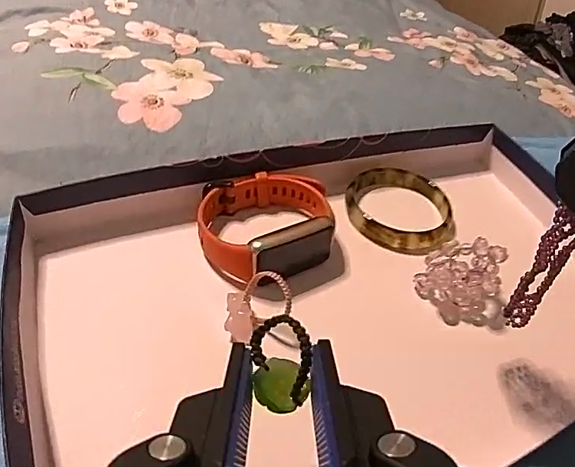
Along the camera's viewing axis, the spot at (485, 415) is 7 in out.
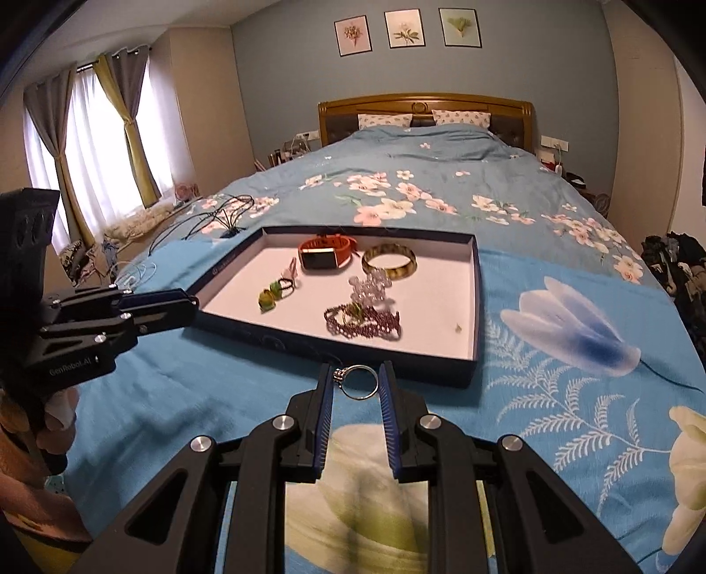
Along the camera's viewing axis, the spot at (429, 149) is 55 in out.
